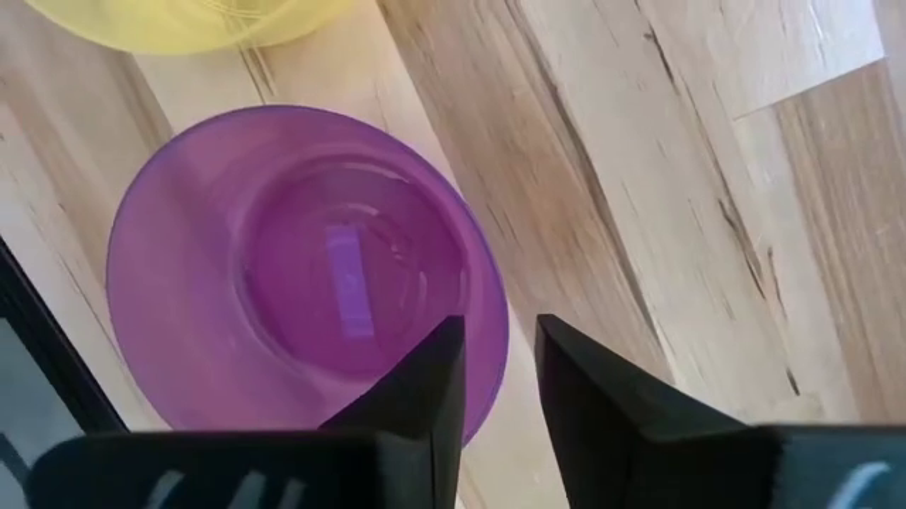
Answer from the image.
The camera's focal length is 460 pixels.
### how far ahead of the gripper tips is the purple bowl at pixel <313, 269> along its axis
That'd be 0.065 meters.

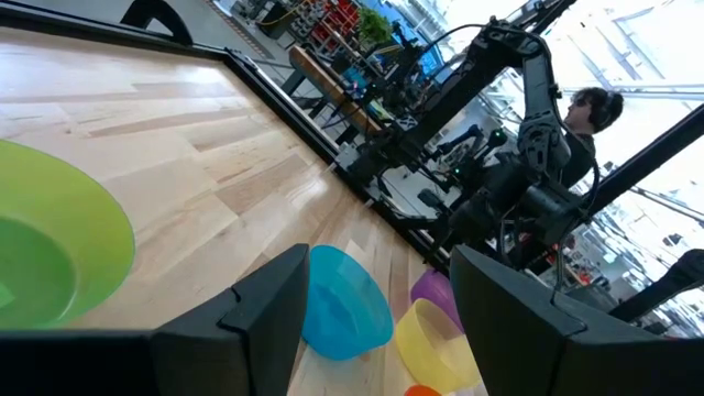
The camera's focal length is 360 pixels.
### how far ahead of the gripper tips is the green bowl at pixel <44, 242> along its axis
That'd be 0.102 meters.

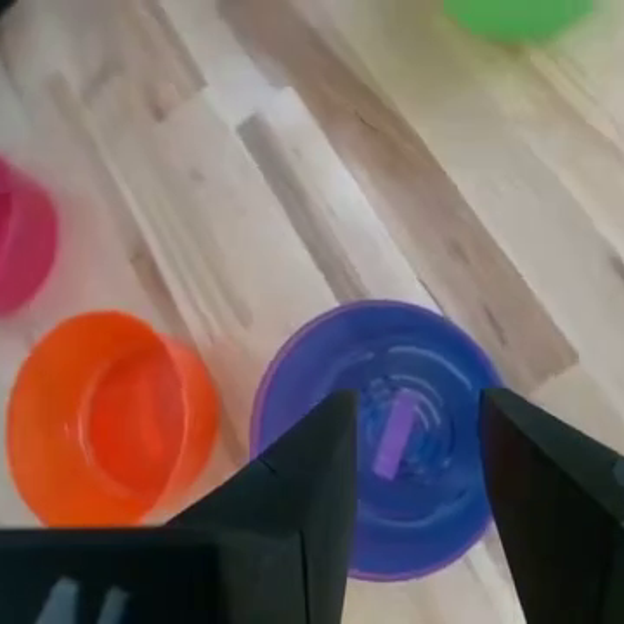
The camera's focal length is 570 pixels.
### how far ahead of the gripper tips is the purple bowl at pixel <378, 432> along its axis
That'd be 0.152 meters.

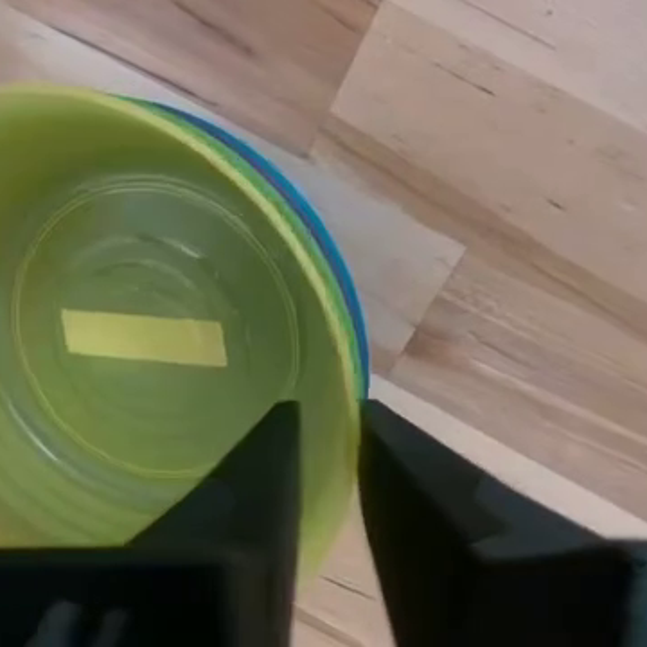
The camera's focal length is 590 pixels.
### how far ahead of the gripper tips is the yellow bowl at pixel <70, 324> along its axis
That'd be 0.050 meters.

